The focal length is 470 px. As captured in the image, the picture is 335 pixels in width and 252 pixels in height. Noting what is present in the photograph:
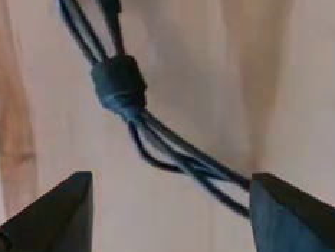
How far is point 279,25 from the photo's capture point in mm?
187

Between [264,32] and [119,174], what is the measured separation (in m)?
0.082

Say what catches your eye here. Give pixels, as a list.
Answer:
- small black USB cable [117, 81]

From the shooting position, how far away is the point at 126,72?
0.538 ft

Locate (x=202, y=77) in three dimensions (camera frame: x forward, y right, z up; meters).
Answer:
(0.188, 0.013, 0.020)

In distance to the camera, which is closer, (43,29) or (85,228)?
(85,228)

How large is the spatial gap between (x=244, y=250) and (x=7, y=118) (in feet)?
0.379

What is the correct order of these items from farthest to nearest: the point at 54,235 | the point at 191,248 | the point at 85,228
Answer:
1. the point at 191,248
2. the point at 85,228
3. the point at 54,235

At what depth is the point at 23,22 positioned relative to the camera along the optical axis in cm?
17.9

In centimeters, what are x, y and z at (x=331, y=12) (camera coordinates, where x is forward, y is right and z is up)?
(18.7, 6.4, 4.4)

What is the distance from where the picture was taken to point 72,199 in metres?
0.087

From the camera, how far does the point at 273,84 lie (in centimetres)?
19.1

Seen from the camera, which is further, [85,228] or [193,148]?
[193,148]

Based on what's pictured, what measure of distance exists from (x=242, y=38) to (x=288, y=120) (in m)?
0.039

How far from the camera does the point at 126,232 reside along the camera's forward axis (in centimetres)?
20.0

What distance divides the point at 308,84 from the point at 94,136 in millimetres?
89

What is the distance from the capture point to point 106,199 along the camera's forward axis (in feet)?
0.644

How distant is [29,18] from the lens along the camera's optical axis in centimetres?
17.8
